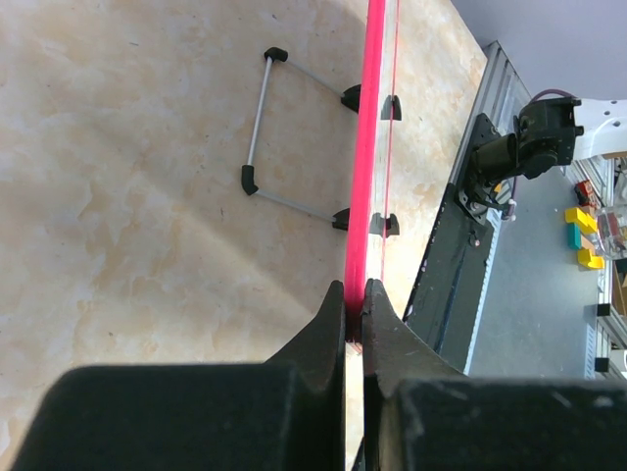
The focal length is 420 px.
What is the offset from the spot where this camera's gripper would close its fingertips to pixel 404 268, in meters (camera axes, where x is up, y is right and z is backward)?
(-0.019, 0.091, -0.339)

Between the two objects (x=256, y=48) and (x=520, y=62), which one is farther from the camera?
(x=520, y=62)

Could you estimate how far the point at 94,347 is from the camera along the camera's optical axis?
285 millimetres

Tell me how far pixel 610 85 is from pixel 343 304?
0.904m

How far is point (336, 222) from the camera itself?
429 mm

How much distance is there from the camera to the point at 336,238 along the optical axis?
43.0cm

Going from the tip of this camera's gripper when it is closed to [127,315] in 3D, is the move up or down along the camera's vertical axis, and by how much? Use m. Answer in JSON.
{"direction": "down", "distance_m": 0.035}

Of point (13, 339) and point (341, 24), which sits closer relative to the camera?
point (13, 339)

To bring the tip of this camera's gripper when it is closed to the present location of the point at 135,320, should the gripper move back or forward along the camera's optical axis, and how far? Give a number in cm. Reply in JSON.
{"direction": "forward", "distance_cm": 15.4}

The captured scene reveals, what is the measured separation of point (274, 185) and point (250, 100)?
0.269 ft

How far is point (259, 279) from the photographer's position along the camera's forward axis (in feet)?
1.203

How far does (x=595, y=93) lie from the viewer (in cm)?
77.5

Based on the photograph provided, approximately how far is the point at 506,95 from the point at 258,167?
23.49 inches

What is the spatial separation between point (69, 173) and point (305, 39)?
0.922 feet

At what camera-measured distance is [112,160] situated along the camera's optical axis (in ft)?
1.032

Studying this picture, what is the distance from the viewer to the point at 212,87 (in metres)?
0.376

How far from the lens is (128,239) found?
31.1 centimetres

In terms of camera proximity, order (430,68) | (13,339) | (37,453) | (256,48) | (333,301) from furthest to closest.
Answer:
(430,68), (256,48), (13,339), (333,301), (37,453)

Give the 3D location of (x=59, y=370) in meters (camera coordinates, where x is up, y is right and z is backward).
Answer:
(-0.082, -0.153, -0.271)

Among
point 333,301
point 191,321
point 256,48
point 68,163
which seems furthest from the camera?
point 256,48

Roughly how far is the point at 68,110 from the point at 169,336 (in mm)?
170

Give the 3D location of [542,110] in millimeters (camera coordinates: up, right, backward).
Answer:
(164, 299, -522)

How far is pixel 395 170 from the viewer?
0.513 meters

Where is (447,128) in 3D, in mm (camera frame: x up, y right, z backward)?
(159, 199, -611)

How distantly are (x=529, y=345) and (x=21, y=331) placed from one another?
0.636 meters

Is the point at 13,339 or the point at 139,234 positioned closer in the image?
the point at 13,339

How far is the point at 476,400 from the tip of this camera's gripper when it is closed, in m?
0.118
